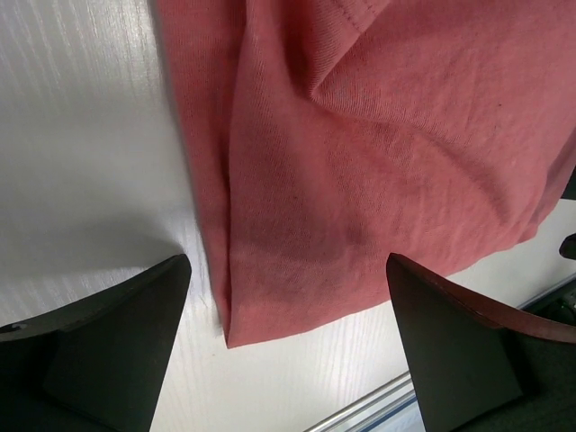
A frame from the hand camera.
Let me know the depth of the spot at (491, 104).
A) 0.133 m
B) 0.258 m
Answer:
A
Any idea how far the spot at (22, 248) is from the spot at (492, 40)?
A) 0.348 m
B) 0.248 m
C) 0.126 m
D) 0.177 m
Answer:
D
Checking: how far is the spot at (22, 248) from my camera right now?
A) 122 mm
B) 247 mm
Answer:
A
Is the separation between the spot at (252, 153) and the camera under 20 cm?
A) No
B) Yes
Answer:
B
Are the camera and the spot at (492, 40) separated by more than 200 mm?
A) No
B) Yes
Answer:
A
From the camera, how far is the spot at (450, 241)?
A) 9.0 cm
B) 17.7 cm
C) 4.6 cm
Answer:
B
